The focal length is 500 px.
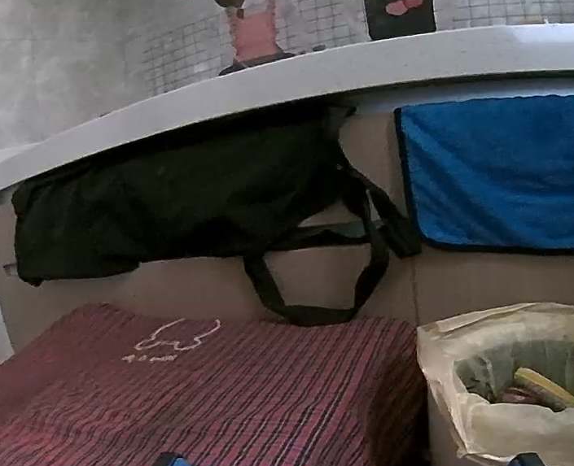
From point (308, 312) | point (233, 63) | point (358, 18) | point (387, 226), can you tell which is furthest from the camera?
point (233, 63)

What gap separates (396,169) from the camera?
0.561 meters

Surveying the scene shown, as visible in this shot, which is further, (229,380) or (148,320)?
(148,320)

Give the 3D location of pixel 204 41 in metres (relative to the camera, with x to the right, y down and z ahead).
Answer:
(-0.229, -0.526, 1.286)

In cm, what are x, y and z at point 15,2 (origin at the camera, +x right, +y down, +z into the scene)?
(-70.2, -62.0, 105.8)

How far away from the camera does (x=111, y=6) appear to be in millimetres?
1362

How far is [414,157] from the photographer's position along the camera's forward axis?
0.537 metres

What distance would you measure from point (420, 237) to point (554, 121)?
199 mm

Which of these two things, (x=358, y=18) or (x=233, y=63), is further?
(x=233, y=63)

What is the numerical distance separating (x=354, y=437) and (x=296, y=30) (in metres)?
1.022

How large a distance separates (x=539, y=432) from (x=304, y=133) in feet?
1.361

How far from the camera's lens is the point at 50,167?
0.797 metres

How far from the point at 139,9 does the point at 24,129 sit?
20.21 inches

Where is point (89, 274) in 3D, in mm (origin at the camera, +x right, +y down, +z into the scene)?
(-331, 58, 796)

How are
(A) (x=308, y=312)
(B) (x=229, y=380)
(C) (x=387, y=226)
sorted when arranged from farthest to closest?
(A) (x=308, y=312) > (C) (x=387, y=226) > (B) (x=229, y=380)

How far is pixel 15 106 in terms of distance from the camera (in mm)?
1085

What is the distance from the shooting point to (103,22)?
133.9 cm

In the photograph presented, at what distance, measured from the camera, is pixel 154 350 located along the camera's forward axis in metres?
0.635

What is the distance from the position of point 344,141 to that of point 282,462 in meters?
0.373

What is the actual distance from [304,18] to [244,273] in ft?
2.474

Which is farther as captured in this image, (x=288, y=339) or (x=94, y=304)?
(x=94, y=304)

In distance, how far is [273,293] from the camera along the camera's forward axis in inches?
25.79

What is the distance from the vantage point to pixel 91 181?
0.765m
